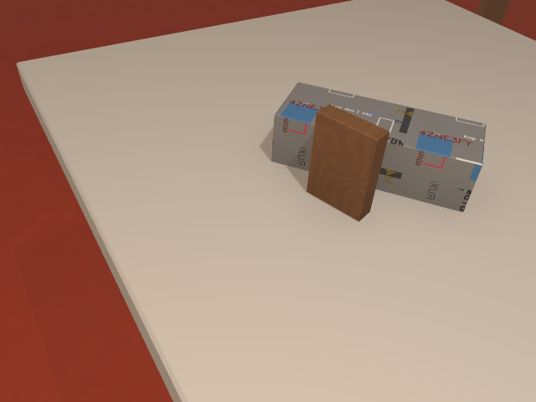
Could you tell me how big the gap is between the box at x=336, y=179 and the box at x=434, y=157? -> 0.011 meters
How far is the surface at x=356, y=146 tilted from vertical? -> 0 deg
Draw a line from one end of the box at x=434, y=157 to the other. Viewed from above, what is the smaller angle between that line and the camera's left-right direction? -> 21 deg
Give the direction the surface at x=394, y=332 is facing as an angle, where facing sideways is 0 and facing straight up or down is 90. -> 90 deg
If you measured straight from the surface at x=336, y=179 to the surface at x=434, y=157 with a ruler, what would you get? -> 0.065 meters
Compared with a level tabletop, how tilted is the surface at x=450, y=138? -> 0 deg
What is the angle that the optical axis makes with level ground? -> 41 deg
